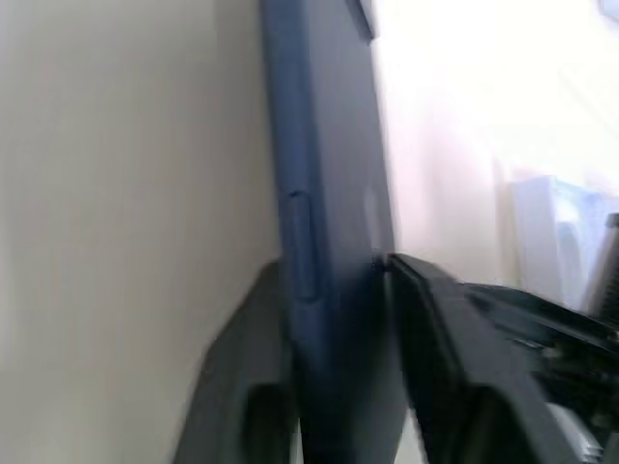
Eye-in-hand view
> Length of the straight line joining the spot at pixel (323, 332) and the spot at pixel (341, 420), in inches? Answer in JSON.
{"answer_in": 0.6}
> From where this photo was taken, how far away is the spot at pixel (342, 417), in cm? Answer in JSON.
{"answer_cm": 6.6}
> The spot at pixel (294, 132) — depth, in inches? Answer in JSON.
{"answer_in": 2.7}
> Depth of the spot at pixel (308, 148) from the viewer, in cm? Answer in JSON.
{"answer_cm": 6.9}
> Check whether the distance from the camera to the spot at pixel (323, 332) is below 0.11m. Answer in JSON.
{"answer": true}
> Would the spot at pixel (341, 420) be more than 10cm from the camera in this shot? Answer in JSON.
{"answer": false}
